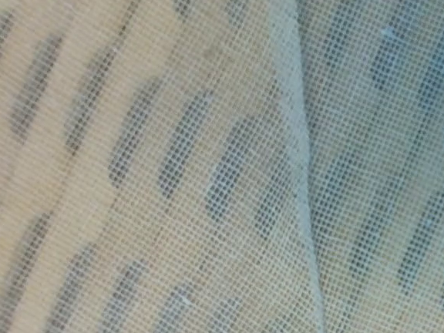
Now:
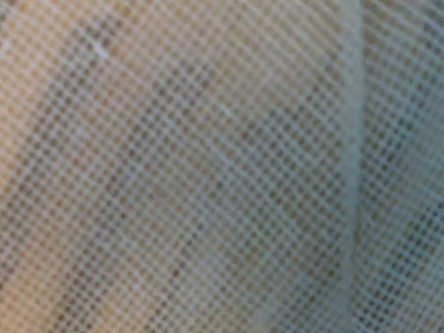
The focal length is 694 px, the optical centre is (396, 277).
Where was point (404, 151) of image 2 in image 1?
[348, 326]
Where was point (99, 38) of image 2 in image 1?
[182, 293]
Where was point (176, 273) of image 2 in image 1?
out of view
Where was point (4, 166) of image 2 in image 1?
out of view
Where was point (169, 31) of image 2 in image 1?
[218, 284]
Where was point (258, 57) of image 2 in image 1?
[265, 290]
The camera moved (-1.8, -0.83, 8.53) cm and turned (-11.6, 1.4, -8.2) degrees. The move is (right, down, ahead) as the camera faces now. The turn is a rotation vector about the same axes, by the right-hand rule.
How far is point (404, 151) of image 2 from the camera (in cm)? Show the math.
In image 1: (348, 326)
Lens distortion: small
Without the rotation = (348, 326) rotated by (11.6, -1.4, 8.2) degrees = (334, 177)
Disparity in x = 334 - 404 = -70 px
Pixels from centre = 334 - 396 = -62 px
Depth = (focal length * move right - pixels from centre * move ahead) / disparity = (694 * (-1.8) - (-62) * 8.53) / (-70) = (-1249.2 - (-528.86)) / (-70) = -720.34 / (-70) = 10.3 cm
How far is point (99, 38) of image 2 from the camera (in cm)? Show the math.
In image 1: (182, 293)
Lens distortion: small
Without the rotation = (182, 293) rotated by (11.6, -1.4, 8.2) degrees = (169, 118)
Disparity in y = 118 - 38 = 80 px
Pixels from centre = 118 - 277 = -159 px
Depth = (focal length * move down - pixels from centre * move ahead) / disparity = (694 * (-0.83) - (-159) * 8.53) / 80 = (-576.02 - (-1356.27)) / 80 = 780.25 / 80 = 9.8 cm
